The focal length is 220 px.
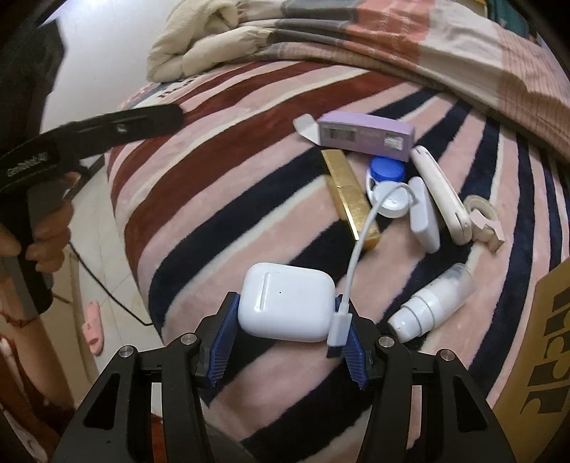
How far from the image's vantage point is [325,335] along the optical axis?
10.4cm

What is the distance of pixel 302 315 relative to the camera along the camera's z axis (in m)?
0.104

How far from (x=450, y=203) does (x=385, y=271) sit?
6.9cm

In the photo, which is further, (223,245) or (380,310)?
(223,245)

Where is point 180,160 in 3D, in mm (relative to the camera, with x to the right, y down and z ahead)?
(-122, -97, 222)

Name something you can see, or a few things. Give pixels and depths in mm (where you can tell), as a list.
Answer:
- purple box (367, 137): 161 mm
- striped blanket (220, 199): 178 mm
- white earbud case (285, 302): 108 mm
- white pump bottle (431, 302): 100 mm
- tiled floor (103, 256): 902 mm
- white cable (359, 242)

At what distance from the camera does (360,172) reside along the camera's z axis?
0.572 ft

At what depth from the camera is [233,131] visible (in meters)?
0.233

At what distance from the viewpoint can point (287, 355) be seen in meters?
0.114

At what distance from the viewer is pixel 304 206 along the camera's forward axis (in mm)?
164

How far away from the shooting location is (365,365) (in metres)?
0.067

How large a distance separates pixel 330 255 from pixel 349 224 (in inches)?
0.96

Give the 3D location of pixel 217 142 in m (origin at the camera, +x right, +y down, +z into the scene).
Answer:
(-0.077, -0.115, 0.225)

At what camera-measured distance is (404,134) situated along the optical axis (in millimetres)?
142

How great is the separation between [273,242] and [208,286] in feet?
0.178

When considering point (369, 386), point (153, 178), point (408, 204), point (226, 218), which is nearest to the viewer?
point (369, 386)

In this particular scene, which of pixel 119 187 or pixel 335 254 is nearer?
pixel 335 254

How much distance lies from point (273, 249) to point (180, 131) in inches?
9.67
